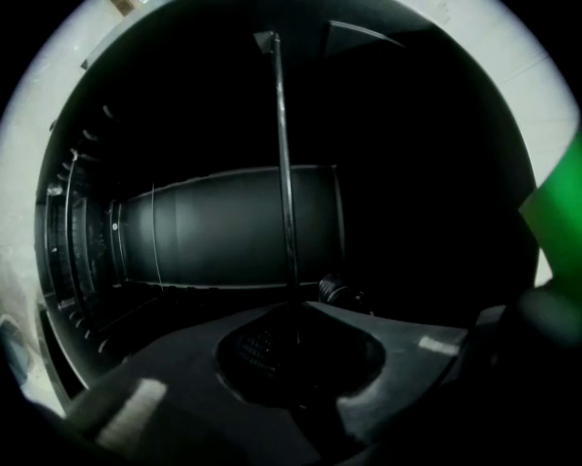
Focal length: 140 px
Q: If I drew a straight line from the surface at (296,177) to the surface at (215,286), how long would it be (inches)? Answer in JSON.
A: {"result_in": 12.7}
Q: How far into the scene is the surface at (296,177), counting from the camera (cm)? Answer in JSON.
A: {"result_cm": 30.2}
